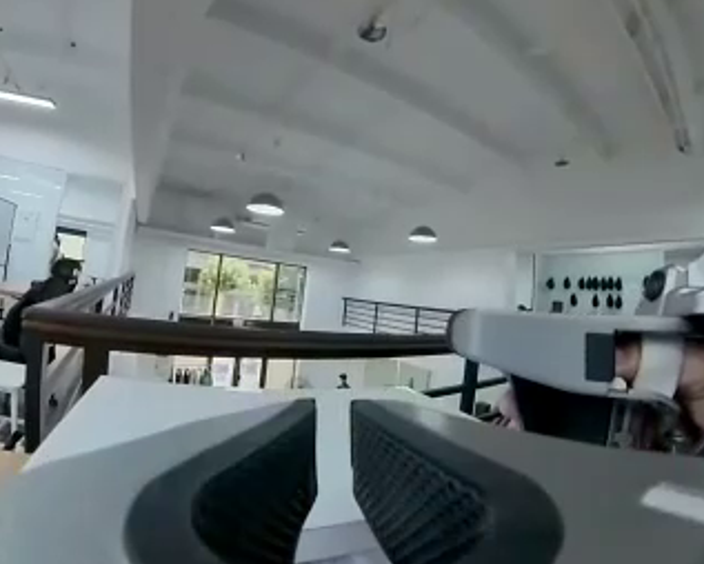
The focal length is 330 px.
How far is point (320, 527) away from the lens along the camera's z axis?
18.0cm

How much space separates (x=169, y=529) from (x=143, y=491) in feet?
0.041

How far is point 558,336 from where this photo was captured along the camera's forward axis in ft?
0.448

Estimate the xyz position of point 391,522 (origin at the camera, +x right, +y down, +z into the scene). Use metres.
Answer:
(0.013, 0.074, 0.093)

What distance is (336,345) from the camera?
0.930 metres

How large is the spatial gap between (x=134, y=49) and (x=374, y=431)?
1887mm

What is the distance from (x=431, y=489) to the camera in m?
0.077

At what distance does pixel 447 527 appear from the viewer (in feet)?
0.232

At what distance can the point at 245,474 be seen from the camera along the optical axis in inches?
2.99

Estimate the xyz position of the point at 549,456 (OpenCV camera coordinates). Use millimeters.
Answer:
(46, 42, 70)

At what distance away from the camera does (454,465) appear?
73 millimetres

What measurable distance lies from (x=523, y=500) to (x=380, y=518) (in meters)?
0.057

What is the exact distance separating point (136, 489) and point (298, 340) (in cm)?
84.0

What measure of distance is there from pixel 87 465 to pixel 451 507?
0.084 metres

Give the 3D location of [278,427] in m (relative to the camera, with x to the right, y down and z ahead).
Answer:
(-0.021, 0.042, 0.093)

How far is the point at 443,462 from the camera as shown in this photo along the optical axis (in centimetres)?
7.5

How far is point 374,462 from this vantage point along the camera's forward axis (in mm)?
102
